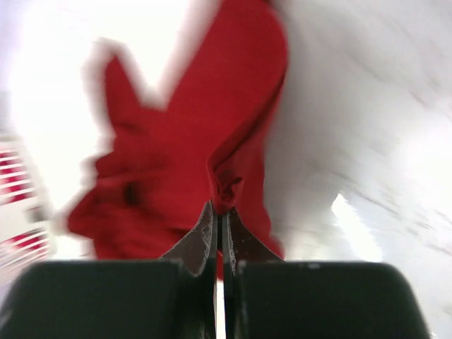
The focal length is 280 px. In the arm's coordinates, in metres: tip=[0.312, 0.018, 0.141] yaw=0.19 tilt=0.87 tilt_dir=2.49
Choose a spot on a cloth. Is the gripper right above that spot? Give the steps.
Cloth: at (193, 153)
Spot straight below the gripper: (310, 163)
Offset right in the picture ≈ -0.125 m
Offset up in the picture ≈ -0.002 m
Picture right, in the arm's axes = (cos(yaw), sin(yaw)) = (cos(0.19), sin(0.19)) = (0.982, 0.189)
Picture up, in the arm's axes = (-sin(yaw), cos(yaw)) = (-0.189, 0.982)
Move = offset right × picture right + offset up × picture up = -0.125 × (0.982, 0.189) + (-0.002) × (-0.189, 0.982) = (-0.122, -0.026) m
New position = tip + move = (0.312, 0.018) + (-0.122, -0.026) = (0.190, -0.008) m
Length of the move = √((-0.122)² + (-0.026)²) = 0.125 m
Lined up (within 0.02 m)? 0.125 ≥ 0.02, so no
